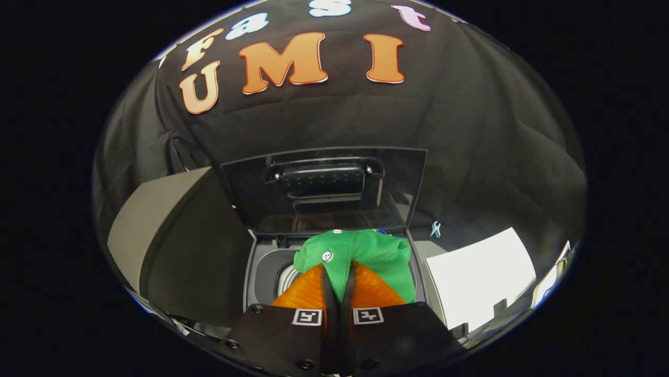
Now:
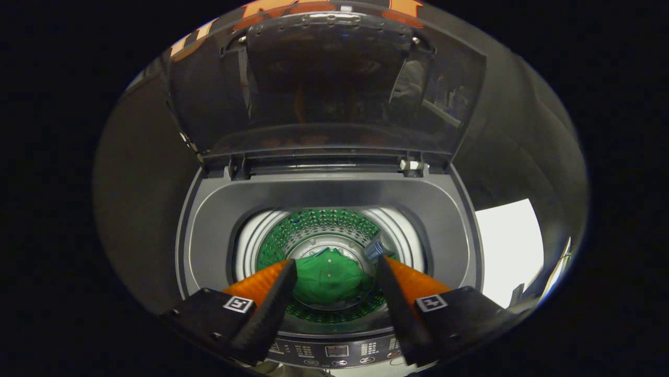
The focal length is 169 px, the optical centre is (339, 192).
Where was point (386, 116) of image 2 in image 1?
[362, 213]
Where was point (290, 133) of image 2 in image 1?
[310, 223]
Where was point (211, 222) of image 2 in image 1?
[266, 270]
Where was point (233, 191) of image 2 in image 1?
[279, 254]
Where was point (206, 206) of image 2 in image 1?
[263, 260]
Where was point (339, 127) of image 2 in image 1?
[336, 220]
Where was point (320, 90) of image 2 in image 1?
[324, 204]
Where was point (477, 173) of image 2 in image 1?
[470, 211]
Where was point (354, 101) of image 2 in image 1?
[343, 208]
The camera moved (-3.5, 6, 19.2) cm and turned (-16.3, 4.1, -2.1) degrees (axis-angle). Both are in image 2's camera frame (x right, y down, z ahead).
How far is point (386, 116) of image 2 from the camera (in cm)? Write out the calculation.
In image 1: (362, 213)
Lens distortion: too large to triangulate
Estimated depth ≈ 19.2 cm
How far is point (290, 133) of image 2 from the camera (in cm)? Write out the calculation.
In image 1: (310, 223)
Lens distortion: too large to triangulate
Estimated depth ≈ 20.7 cm
